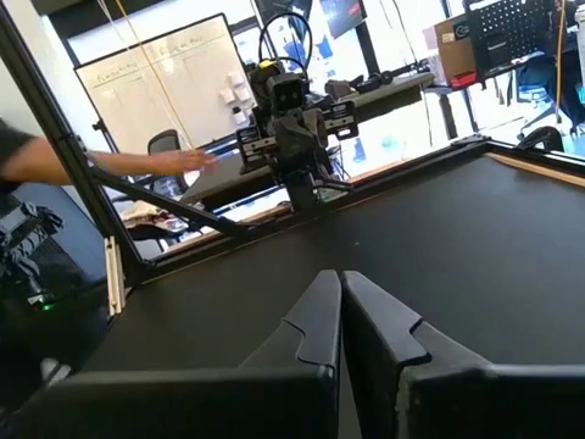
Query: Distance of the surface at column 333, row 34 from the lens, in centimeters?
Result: About 146.1 centimeters.
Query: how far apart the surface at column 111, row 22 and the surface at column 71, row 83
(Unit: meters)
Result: About 0.630 meters.
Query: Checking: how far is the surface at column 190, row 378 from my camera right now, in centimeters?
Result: About 3.6 centimeters.
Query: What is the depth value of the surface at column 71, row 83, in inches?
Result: About 136.9 inches.
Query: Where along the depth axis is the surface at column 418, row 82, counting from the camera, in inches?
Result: About 43.6 inches.
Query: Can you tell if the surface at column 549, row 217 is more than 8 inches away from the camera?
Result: Yes.
